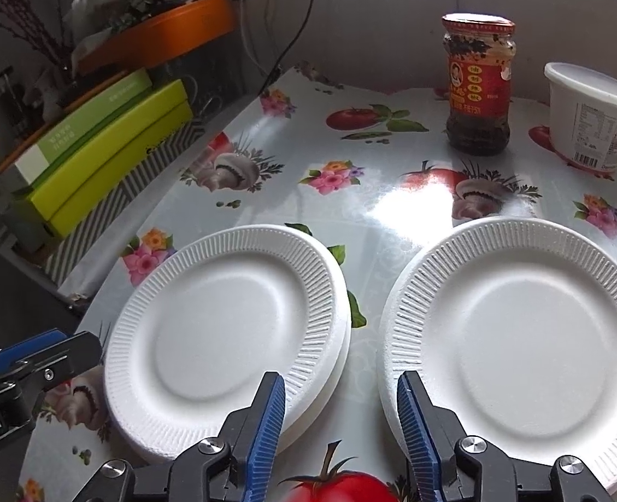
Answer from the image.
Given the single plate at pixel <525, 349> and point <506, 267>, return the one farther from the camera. point <506, 267>
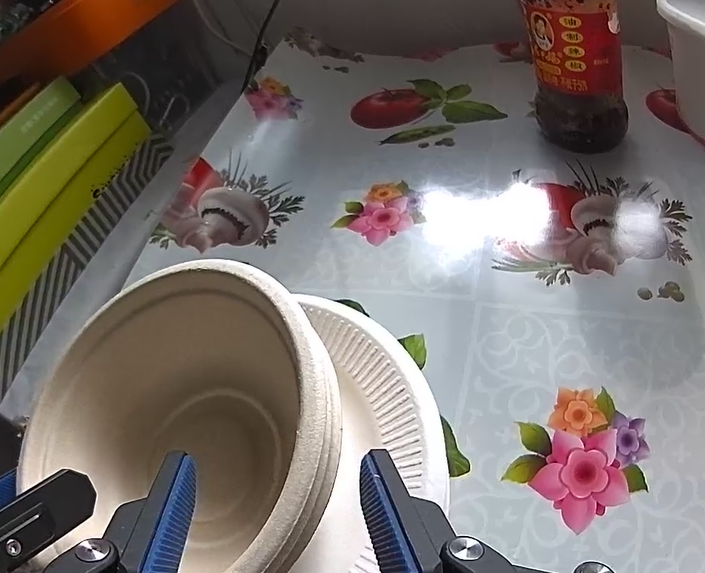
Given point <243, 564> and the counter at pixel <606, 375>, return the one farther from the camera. the counter at pixel <606, 375>
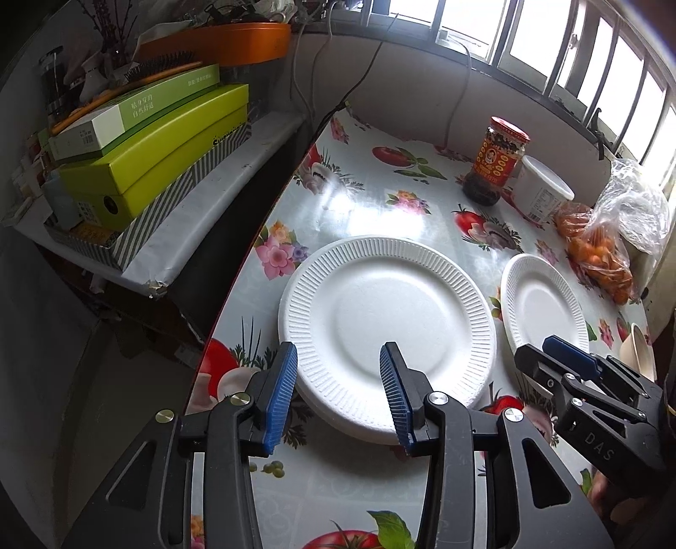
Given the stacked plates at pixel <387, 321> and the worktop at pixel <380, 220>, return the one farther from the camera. the worktop
